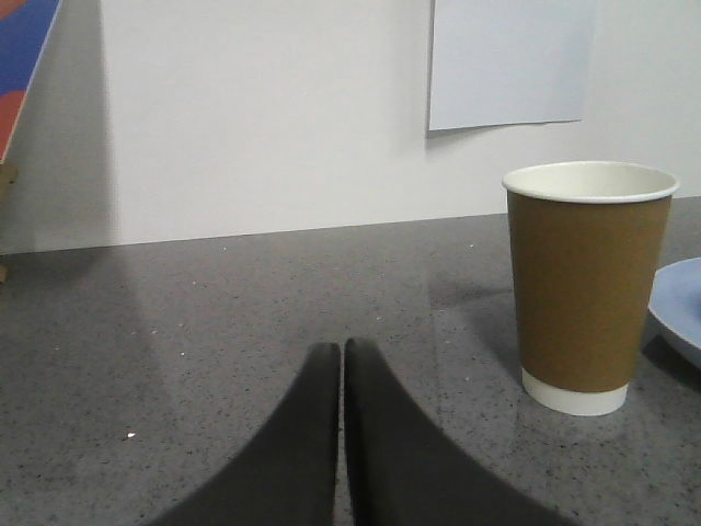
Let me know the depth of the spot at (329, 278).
about 52.0 cm
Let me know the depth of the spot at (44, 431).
about 31.8 cm
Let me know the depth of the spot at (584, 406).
about 30.4 cm
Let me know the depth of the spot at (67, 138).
about 65.2 cm
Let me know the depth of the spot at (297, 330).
about 42.0 cm
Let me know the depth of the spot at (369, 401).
about 8.9 cm
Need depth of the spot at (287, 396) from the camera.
about 9.1 cm
